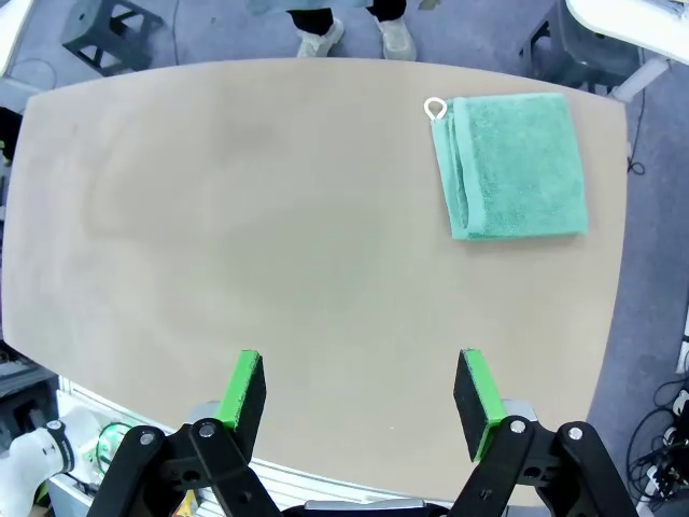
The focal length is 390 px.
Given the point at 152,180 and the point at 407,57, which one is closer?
the point at 152,180

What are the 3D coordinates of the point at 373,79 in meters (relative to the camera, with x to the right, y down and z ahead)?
(0.038, -0.257, 0.493)

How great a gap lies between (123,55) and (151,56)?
0.179 meters

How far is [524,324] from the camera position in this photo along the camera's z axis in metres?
0.461

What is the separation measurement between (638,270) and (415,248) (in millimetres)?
1255

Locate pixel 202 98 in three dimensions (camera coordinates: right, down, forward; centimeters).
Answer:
(-22.3, -26.2, 54.3)

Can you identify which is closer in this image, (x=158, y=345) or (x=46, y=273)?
(x=158, y=345)

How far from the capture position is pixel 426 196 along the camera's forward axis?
48.2cm

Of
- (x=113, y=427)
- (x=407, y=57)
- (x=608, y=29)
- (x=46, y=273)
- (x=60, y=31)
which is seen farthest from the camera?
(x=60, y=31)

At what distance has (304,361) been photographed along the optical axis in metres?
0.521

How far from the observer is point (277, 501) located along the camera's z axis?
0.698m

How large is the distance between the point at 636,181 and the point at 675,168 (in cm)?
23.1

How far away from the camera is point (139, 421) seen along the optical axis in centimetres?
75.3

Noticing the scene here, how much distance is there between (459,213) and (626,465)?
5.242ft

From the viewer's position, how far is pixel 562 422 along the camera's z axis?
451 millimetres

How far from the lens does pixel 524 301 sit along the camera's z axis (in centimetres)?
46.1

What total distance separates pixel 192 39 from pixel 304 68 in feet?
4.806

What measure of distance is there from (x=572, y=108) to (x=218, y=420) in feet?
1.798

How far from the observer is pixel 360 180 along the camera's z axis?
499 mm

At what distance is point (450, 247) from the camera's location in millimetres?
479

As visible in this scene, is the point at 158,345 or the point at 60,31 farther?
the point at 60,31

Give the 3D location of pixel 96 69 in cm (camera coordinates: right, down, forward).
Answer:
(-128.0, -101.2, 153.1)

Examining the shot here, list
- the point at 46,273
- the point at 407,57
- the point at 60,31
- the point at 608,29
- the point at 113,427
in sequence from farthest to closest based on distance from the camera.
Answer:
the point at 60,31
the point at 407,57
the point at 113,427
the point at 46,273
the point at 608,29
